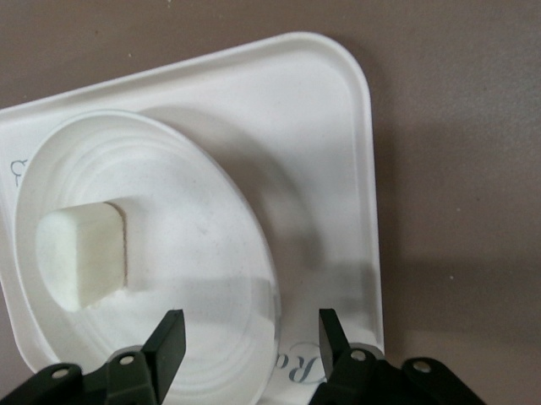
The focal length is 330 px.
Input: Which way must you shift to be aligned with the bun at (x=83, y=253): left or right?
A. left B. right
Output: A
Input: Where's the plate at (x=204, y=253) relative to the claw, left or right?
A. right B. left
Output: B
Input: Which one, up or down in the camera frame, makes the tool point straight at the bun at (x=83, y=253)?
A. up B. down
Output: A
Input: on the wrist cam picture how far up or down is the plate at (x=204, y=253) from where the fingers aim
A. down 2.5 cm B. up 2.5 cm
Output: B
